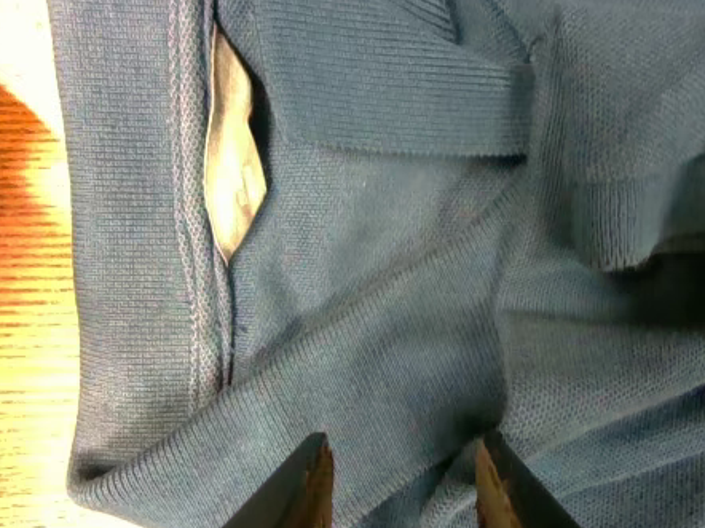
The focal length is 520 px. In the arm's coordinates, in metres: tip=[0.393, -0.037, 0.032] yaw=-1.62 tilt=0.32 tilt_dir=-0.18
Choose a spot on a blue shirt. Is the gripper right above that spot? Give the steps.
Blue shirt: pixel (375, 307)
Where the gripper would land: (400, 392)
Gap right in the picture ≈ -0.006 m
Gap up in the picture ≈ 0.021 m
Picture right, in the arm's axes = (cos(yaw), sin(yaw)) = (cos(-1.62), sin(-1.62)) = (-0.049, -0.999)
Picture up, in the arm's axes = (-sin(yaw), cos(yaw)) = (0.999, -0.049)
Move = gap right × picture right + gap up × picture up = -0.006 × (-0.049, -0.999) + 0.021 × (0.999, -0.049) = (0.021, 0.005) m
Target = tip + move = (0.393, -0.037) + (0.021, 0.005) = (0.414, -0.032) m
Distance to move = √(0.021² + 0.005²) = 0.022 m
Lined up (within 0.02 m)? 0.022 ≥ 0.02, so no
